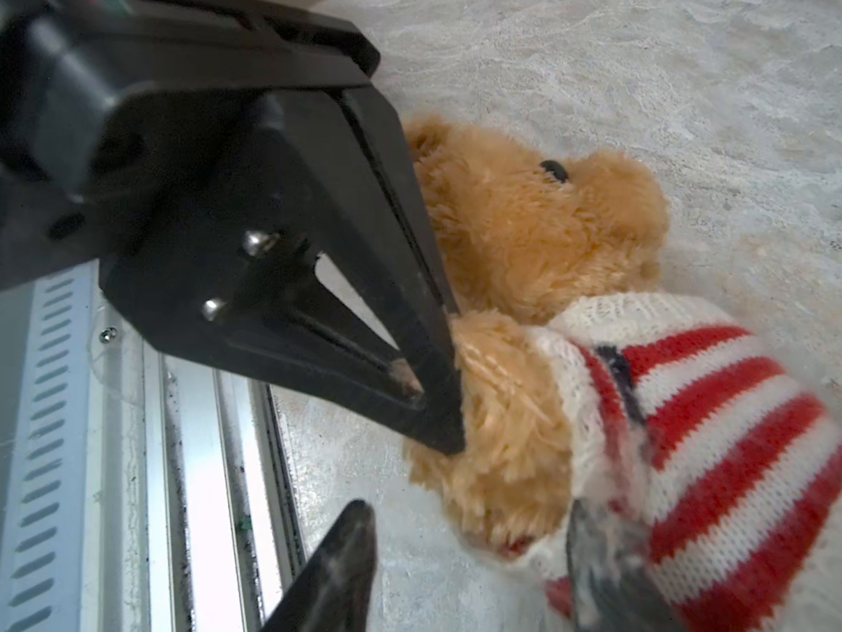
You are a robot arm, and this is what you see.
Question: If this photo were flipped top-to-bottom, on which side of centre would the teddy bear be: right or left?
Answer: Right

Question: Would the striped sweater at <781, 507> be left of centre in a horizontally flipped copy of this image?
Answer: Yes

Question: Looking through the wrist camera, on which side of the gripper would you not find the teddy bear: left or right?
Answer: Left

